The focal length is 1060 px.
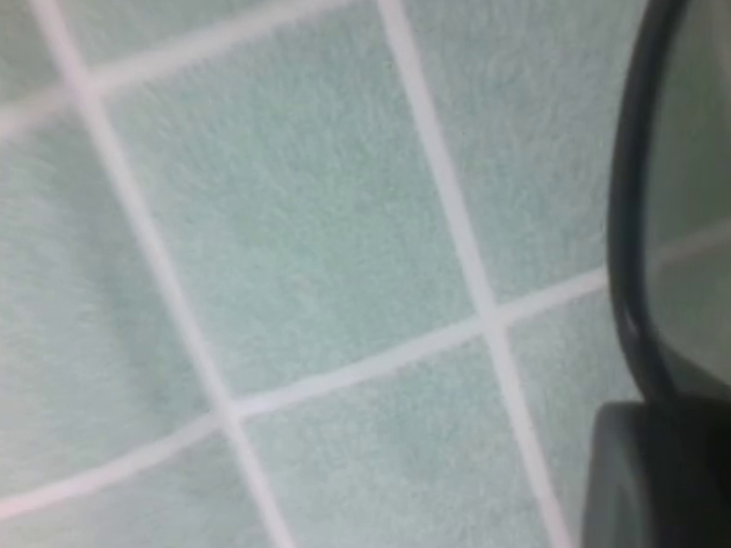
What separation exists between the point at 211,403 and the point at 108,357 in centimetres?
1.6

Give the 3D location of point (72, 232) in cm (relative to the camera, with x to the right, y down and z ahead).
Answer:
(-3.9, -0.5, 13.9)

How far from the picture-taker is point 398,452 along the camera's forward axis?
0.515ft

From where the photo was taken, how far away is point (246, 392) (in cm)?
15.1

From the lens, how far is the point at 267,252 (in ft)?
0.473

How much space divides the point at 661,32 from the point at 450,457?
0.066 m

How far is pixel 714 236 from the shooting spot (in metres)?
0.152

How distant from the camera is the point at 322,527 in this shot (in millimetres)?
159

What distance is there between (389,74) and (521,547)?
7.6 cm

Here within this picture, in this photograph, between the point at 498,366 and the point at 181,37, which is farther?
the point at 498,366

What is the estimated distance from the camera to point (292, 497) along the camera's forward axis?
0.515 feet

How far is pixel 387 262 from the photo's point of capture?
14.7cm

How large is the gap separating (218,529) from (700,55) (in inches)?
3.72

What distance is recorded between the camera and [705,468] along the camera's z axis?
0.089 m

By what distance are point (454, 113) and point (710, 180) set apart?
1.46 inches

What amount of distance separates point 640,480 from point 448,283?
54 millimetres

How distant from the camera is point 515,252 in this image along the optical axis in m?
0.150

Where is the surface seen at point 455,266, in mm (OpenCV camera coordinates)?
(13, -1, 149)

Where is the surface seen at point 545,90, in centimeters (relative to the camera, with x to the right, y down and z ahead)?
(2.4, -2.4, 14.3)
